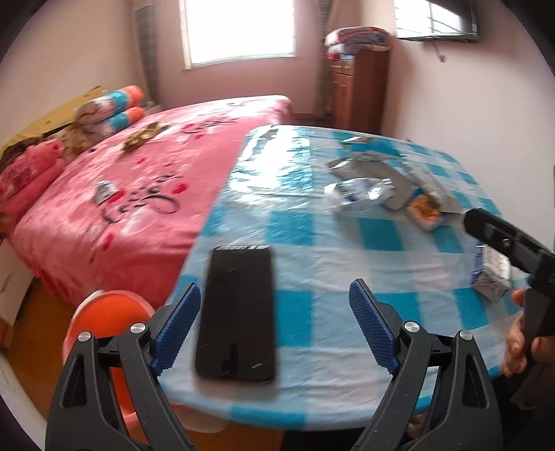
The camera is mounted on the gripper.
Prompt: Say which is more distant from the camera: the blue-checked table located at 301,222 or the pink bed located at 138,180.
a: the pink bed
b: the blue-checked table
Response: a

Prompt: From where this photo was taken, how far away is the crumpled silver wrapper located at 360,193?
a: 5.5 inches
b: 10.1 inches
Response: b

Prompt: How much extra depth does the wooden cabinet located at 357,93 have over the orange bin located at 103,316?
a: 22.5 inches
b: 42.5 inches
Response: b

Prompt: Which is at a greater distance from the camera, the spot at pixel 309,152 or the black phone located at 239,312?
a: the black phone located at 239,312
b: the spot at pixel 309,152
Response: b

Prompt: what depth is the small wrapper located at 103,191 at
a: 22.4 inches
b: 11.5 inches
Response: a

